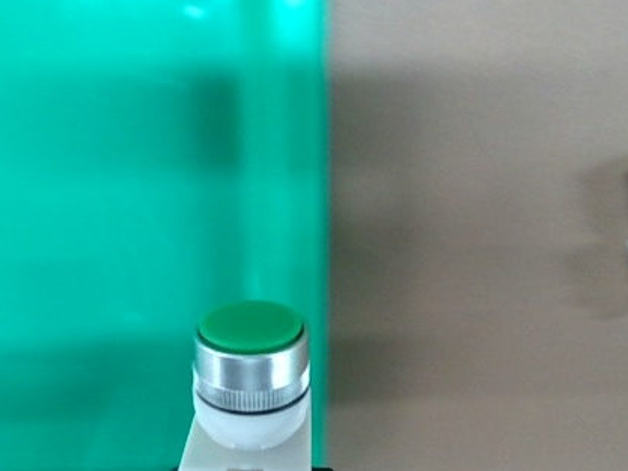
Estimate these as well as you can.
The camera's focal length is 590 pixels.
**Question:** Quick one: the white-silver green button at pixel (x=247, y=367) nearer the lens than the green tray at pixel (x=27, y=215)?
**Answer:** yes

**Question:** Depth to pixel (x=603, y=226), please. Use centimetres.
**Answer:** 22.2 cm

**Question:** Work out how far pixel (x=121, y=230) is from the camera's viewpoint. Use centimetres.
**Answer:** 20.5 cm

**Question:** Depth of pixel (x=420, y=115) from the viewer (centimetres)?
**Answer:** 20.1 cm

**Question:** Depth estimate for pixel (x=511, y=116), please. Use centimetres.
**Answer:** 20.4 cm

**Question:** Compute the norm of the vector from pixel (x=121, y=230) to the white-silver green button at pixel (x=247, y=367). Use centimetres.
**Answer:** 10.0 cm

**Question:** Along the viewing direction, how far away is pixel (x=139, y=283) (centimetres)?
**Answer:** 21.2 cm

